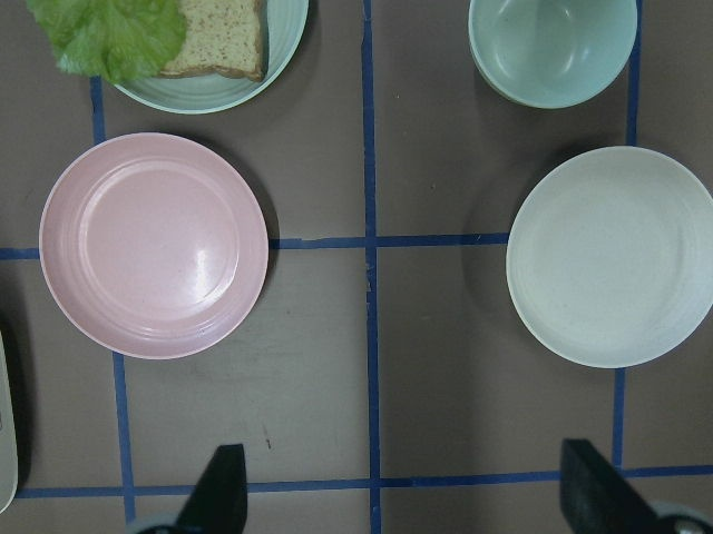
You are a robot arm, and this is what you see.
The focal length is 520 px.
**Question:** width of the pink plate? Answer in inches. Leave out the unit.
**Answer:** 7.8

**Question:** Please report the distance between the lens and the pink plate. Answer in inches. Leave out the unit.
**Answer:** 18.7

